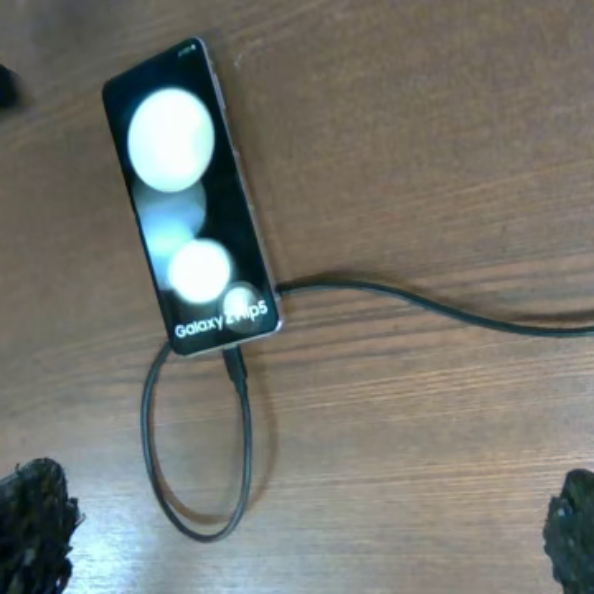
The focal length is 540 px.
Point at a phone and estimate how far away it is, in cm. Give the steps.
Pixel: (165, 109)
Edge pixels: (151, 58), (231, 346)
Size in the image = √((231 − 151)² + (346 − 58)²) = 299 px
Physical size ≈ 16.6 cm
Depth = focal length × physical size / size in the image = 540 × 16.6 / 299 = 30.0 cm
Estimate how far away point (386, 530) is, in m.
0.288
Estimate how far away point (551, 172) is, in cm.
24.4
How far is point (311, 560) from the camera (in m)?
0.305
